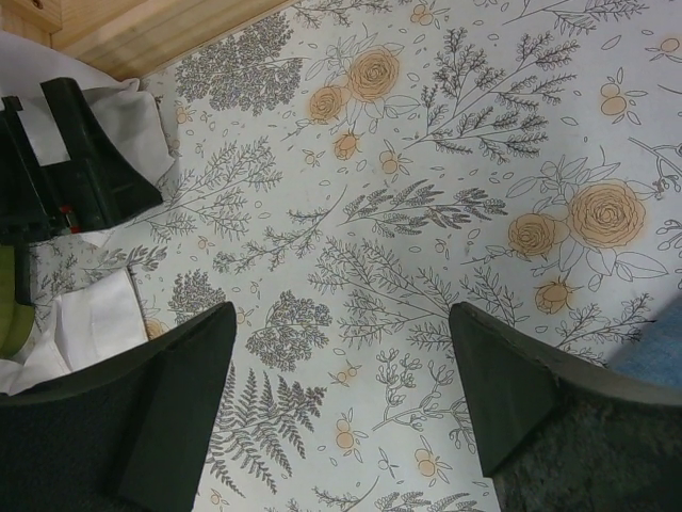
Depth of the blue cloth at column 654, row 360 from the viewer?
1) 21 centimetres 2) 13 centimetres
1) 21 centimetres

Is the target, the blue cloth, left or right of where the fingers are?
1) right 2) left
1) right

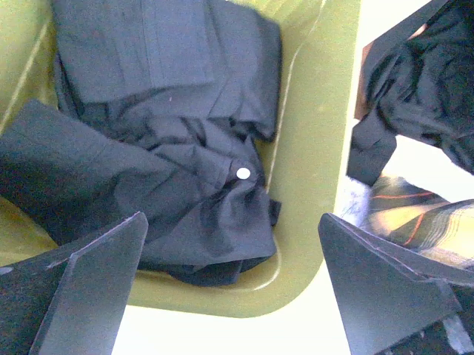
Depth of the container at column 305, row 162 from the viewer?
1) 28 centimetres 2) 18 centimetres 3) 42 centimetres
1) 28 centimetres

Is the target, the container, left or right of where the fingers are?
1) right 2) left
1) right

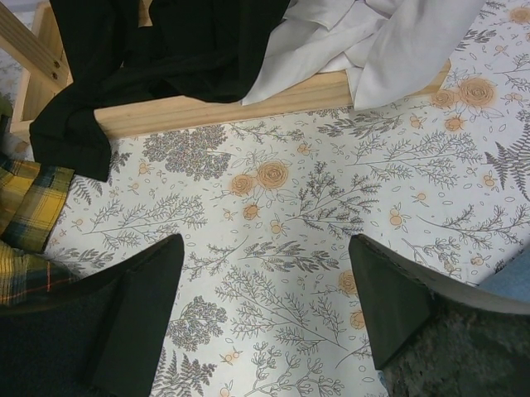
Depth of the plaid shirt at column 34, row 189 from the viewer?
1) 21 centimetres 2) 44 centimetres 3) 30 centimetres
2) 44 centimetres

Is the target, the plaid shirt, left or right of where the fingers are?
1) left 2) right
1) left

